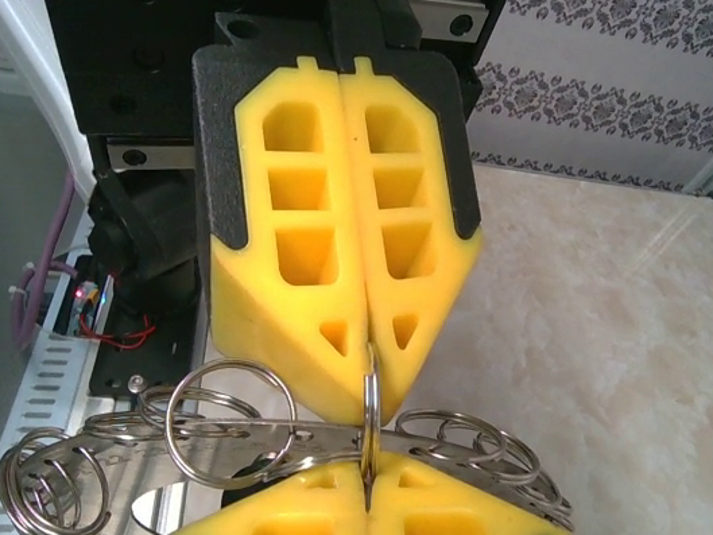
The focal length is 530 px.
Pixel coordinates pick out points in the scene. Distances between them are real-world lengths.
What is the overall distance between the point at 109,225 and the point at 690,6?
0.674 metres

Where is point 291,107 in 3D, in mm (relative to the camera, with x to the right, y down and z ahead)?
(-12, -29, 98)

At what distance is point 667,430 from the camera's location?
49.2cm

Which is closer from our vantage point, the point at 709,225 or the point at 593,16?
the point at 593,16

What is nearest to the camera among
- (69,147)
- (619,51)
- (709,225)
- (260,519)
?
(260,519)

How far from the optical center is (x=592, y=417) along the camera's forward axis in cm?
48.3

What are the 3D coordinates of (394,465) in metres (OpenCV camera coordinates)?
(0.006, 0.032, 0.083)

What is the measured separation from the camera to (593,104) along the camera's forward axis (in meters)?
0.716

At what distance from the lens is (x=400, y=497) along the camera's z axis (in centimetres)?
7.3

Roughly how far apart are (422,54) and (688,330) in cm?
60.6

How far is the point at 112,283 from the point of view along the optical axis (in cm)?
46.1

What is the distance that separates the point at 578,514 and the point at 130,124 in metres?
0.445

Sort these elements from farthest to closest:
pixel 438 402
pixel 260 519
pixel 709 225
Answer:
pixel 709 225 → pixel 438 402 → pixel 260 519

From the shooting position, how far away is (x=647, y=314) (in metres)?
0.585

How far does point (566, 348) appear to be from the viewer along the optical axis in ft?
1.738

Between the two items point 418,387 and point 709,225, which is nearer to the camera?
point 418,387

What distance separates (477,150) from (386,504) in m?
0.745

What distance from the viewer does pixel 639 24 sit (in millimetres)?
630

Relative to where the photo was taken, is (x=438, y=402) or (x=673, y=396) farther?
(x=673, y=396)

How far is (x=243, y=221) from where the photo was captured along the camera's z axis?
0.291ft

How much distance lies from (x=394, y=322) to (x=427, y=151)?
3.4 cm

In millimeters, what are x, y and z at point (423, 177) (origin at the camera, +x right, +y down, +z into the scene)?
(13, -17, 102)

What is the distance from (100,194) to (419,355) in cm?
31.7
